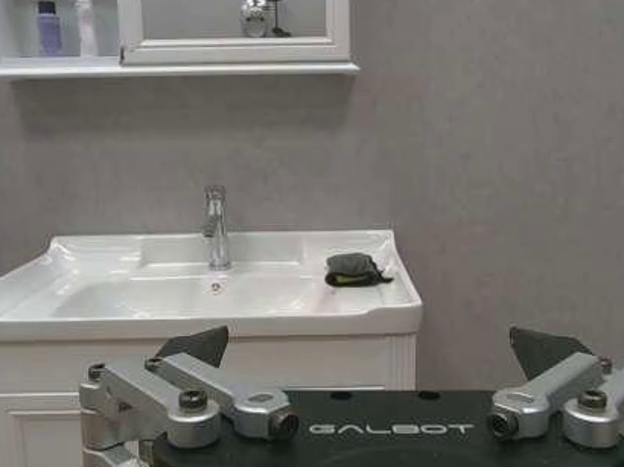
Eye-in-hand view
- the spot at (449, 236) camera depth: 1405 millimetres
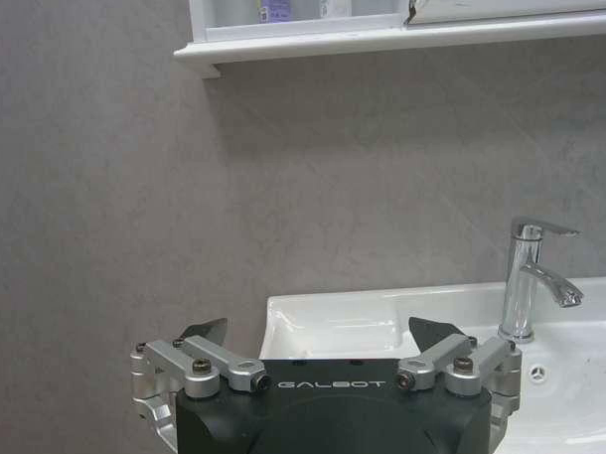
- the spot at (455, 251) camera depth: 655 millimetres
